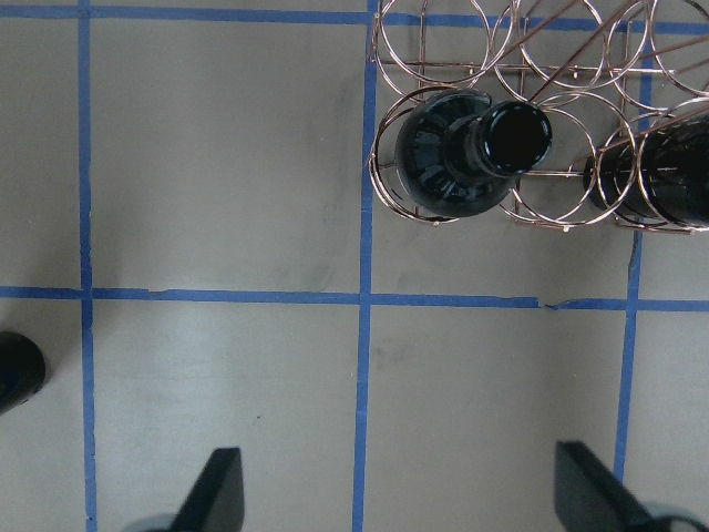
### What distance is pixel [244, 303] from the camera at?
It's 45.5 centimetres away.

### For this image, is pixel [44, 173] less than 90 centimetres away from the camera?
yes

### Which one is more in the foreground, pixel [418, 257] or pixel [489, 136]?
Pixel [489, 136].

